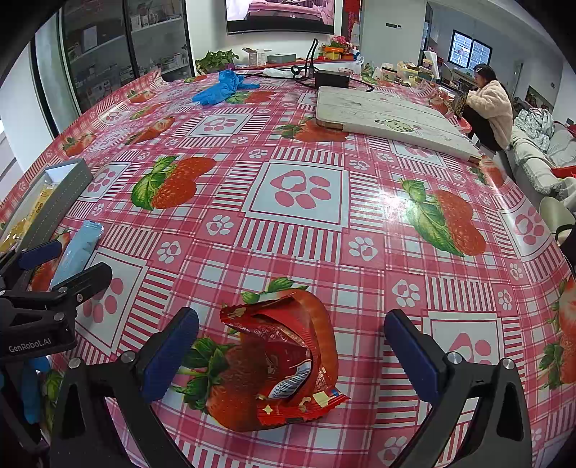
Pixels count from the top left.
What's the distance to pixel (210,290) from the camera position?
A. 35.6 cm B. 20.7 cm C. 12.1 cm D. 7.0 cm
C
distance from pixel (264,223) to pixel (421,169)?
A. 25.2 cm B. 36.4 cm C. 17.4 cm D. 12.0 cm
C
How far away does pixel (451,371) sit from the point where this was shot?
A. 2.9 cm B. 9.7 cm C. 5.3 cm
C
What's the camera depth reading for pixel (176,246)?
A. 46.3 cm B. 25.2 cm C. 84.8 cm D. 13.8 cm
D
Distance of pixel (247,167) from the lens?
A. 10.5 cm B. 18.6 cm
B
